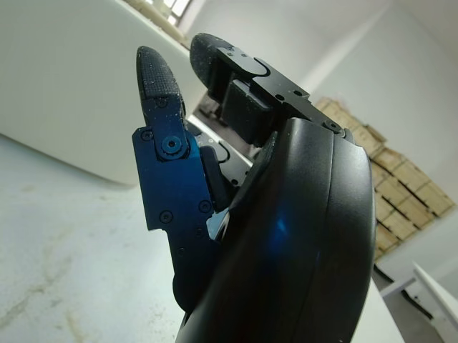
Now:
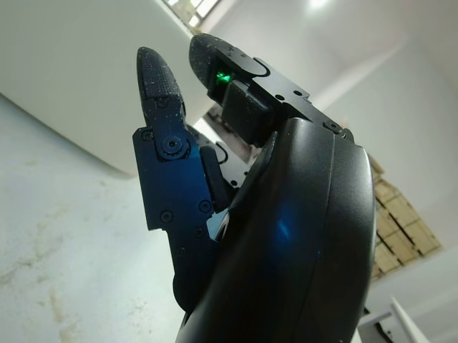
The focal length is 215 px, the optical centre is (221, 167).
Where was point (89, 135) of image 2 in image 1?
[81, 152]
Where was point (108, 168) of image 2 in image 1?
[106, 182]
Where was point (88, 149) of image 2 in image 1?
[83, 166]
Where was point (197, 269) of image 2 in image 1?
on the gripper
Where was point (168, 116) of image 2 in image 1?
on the gripper
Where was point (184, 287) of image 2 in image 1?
on the gripper
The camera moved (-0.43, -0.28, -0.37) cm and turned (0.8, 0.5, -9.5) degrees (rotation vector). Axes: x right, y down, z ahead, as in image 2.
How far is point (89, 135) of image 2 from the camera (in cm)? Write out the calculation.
Match in image 1: (81, 152)
Lens distortion: small
With the camera's turn undone = (81, 152) rotated by (-0.8, -0.5, 9.5) degrees = (83, 132)
Disparity in x = 83 - 89 = -6 px, too small to triangulate
Depth by eye ≈ 23.6 cm
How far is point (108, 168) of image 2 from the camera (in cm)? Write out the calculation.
Match in image 1: (106, 182)
Lens distortion: small
With the camera's turn undone = (106, 182) rotated by (-0.8, -0.5, 9.5) degrees = (102, 166)
Disparity in x = 102 - 108 = -6 px, too small to triangulate
Depth by eye ≈ 25.6 cm
